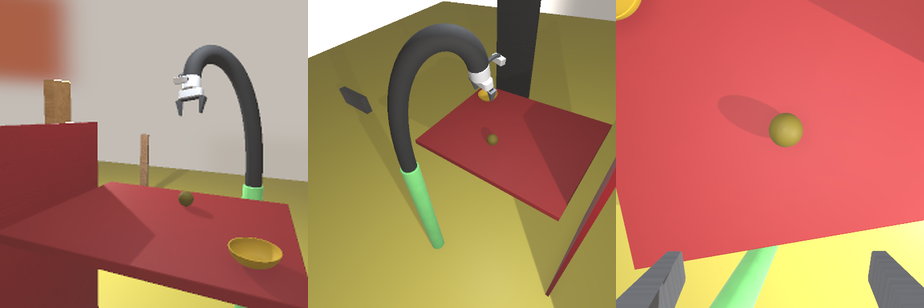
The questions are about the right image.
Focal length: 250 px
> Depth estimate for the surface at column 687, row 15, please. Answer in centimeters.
47.5 cm.
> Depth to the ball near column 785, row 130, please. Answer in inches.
15.4 in.
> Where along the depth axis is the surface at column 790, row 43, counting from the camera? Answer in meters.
0.440 m.
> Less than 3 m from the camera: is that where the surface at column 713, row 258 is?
Yes.
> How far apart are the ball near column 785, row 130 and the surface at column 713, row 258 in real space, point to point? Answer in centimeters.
117.5 cm.
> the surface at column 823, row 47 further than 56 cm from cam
No.
